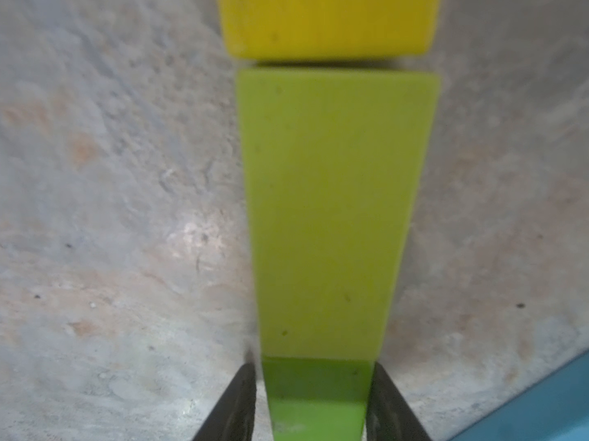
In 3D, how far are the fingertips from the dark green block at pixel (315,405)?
Estimated at 0.016 metres.
